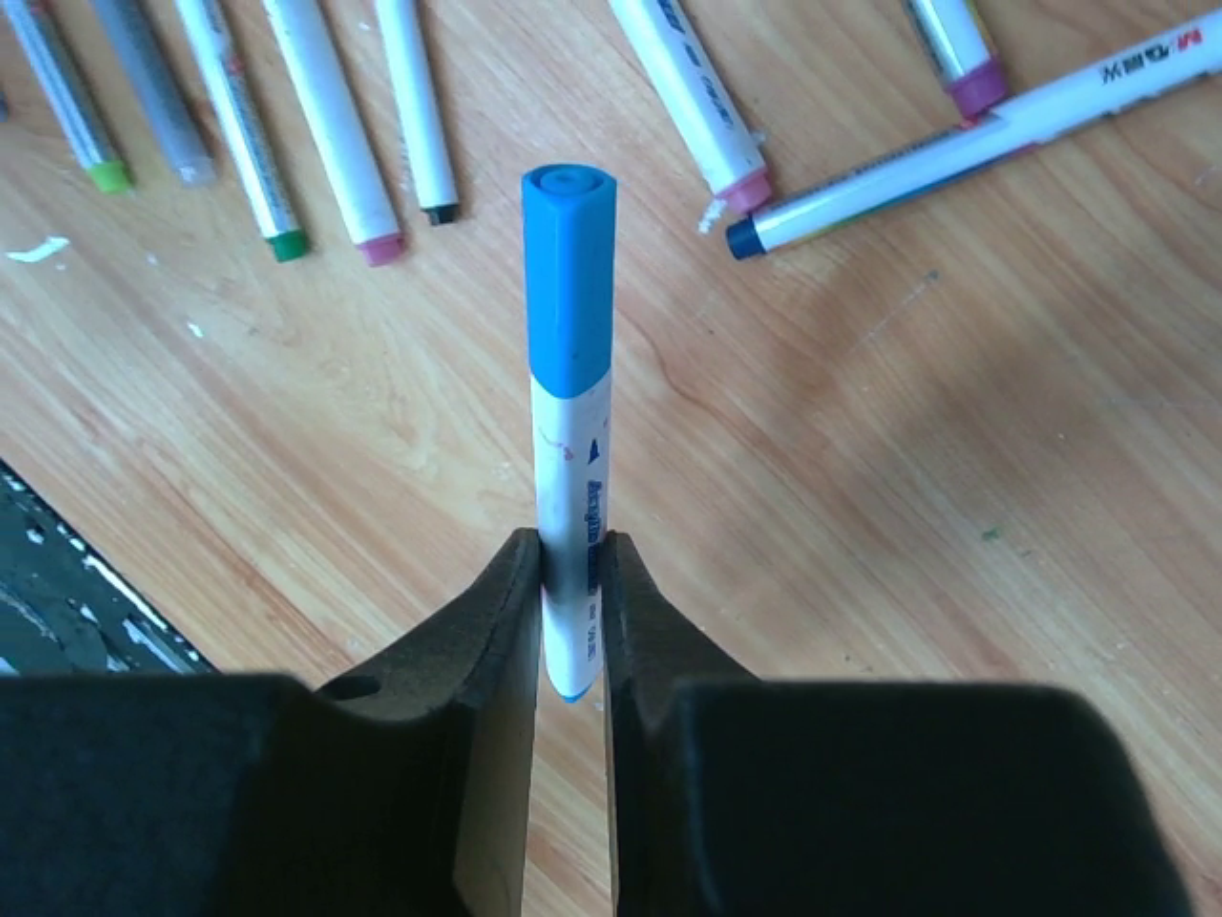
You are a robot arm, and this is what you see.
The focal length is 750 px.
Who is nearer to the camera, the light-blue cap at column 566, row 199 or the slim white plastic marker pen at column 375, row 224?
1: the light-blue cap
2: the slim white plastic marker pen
1: the light-blue cap
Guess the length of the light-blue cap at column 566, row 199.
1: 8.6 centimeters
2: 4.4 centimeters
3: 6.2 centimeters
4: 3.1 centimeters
4: 3.1 centimeters
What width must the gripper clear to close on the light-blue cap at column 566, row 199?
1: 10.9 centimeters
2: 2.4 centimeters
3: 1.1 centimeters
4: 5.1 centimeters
3: 1.1 centimeters
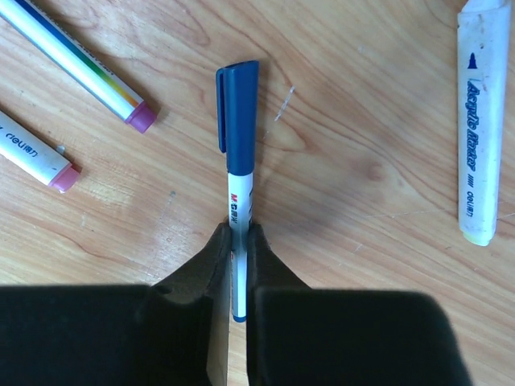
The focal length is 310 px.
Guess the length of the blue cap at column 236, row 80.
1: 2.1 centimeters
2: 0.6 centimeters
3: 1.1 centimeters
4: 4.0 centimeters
4: 4.0 centimeters
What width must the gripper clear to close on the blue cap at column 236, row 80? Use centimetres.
1.4 centimeters
